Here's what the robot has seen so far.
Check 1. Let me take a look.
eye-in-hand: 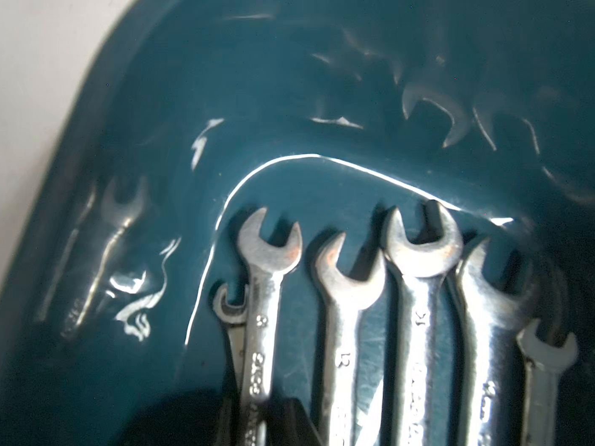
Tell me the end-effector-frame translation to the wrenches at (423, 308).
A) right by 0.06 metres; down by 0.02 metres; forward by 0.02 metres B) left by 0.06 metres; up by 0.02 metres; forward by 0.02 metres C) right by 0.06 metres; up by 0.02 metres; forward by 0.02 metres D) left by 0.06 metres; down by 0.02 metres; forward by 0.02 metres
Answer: C
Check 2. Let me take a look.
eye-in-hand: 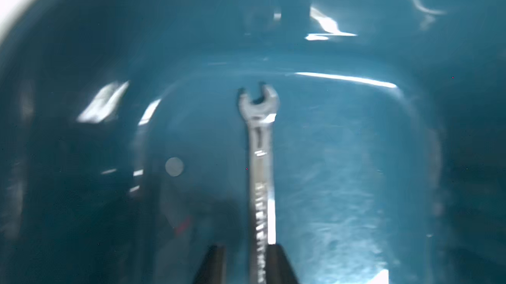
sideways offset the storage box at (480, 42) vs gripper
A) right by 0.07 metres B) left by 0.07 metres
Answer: A
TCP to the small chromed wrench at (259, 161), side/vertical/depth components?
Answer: right by 0.01 metres; up by 0.02 metres; forward by 0.03 metres
